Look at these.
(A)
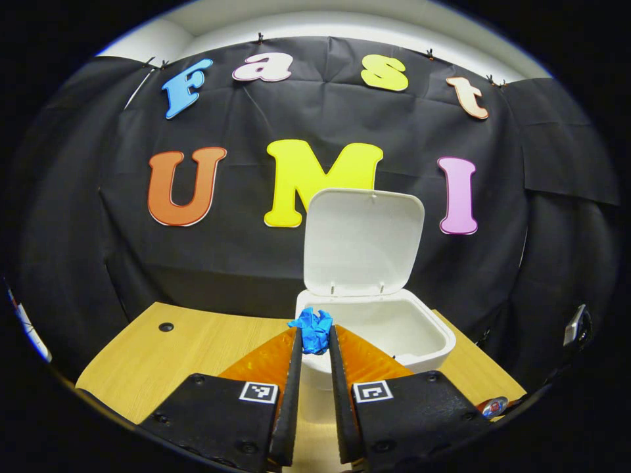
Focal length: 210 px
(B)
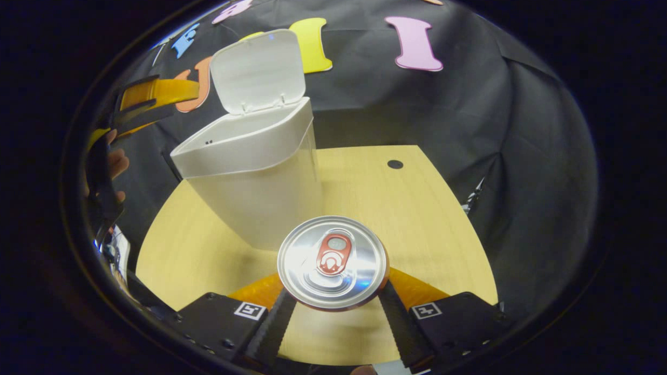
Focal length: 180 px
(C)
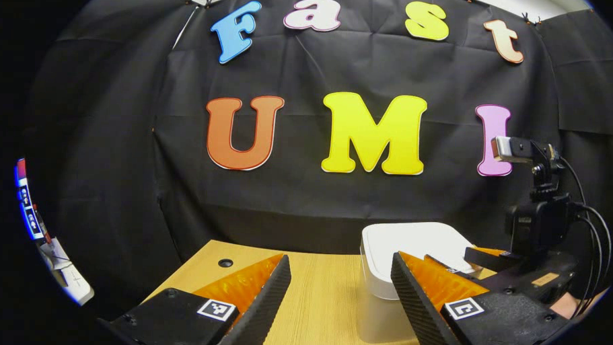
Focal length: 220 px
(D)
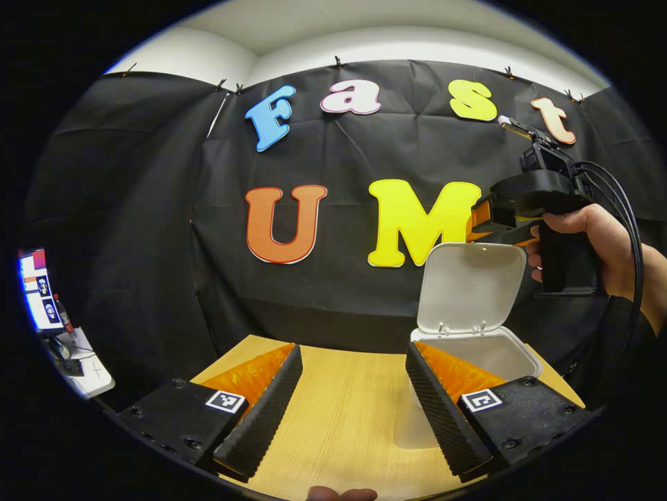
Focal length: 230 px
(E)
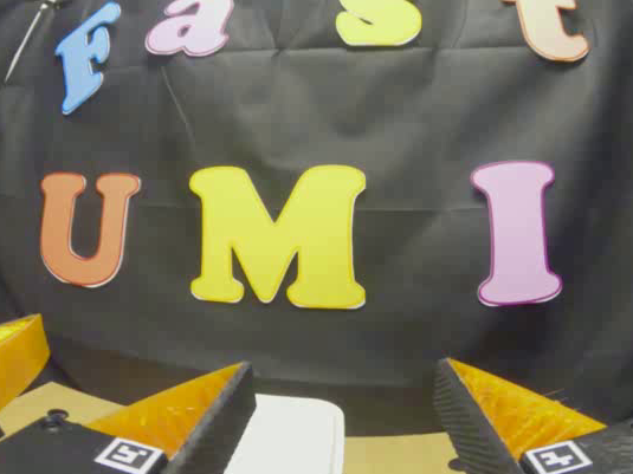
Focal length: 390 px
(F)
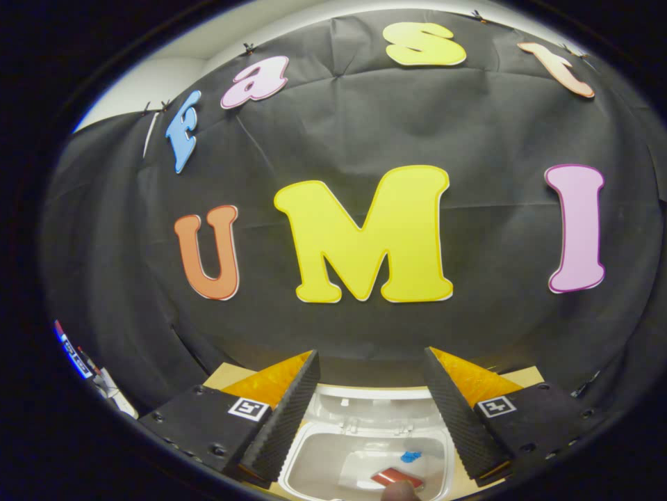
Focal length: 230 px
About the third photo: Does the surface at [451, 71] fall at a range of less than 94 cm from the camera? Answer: yes
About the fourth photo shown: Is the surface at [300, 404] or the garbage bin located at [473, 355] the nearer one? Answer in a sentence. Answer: Between the surface at [300, 404] and the garbage bin located at [473, 355], the lens is nearest to the garbage bin located at [473, 355].
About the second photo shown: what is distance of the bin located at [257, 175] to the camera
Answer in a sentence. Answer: The photo places the bin located at [257, 175] at a depth of 18.8 cm.
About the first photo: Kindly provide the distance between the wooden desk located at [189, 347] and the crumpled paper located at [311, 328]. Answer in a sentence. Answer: The direct distance between the wooden desk located at [189, 347] and the crumpled paper located at [311, 328] works out to 51.6 cm.
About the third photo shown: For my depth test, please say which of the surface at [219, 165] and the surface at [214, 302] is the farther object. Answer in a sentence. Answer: In terms of distance to the camera, between the surface at [219, 165] and the surface at [214, 302] the larger belongs to the surface at [219, 165].
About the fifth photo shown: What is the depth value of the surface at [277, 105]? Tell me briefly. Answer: The surface at [277, 105] sits 73.4 cm from the camera.
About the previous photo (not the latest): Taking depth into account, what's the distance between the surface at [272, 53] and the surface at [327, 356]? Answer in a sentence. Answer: The distance separating the surface at [272, 53] and the surface at [327, 356] is roughly 72.4 cm.
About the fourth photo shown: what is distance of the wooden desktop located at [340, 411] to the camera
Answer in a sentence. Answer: The camera is separated from the wooden desktop located at [340, 411] by 40.5 cm.
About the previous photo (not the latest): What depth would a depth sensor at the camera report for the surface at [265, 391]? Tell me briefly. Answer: The depth of the surface at [265, 391] is 69.7 cm.
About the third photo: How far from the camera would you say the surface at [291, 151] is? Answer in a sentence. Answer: Along the camera's viewing axis, the surface at [291, 151] is 67.0 cm out.
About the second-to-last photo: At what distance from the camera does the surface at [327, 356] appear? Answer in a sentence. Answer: The camera is separated from the surface at [327, 356] by 68.7 cm.
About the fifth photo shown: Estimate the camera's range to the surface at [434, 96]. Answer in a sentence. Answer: The estimated depth of the surface at [434, 96] from the camera is 67.5 cm.
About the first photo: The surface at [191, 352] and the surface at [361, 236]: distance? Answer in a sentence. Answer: The real-world distance between the surface at [191, 352] and the surface at [361, 236] is approximately 53.9 cm.
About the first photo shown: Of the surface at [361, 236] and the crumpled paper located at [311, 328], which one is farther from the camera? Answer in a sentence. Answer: Of the crumpled paper located at [311, 328] and the surface at [361, 236], the more remote from the camera is the surface at [361, 236].
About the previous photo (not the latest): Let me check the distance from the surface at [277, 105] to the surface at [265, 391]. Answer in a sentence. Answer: The 3D distance between the surface at [277, 105] and the surface at [265, 391] comes to 65.6 cm.
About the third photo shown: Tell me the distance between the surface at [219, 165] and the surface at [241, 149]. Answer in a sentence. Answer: The real-world distance between the surface at [219, 165] and the surface at [241, 149] is approximately 10.3 cm.
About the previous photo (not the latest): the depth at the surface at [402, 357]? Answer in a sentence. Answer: From where the picture was taken, the surface at [402, 357] is about 66.6 cm away.
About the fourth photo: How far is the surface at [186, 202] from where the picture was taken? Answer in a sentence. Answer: In camera coordinates, the surface at [186, 202] has a depth of 71.0 cm.
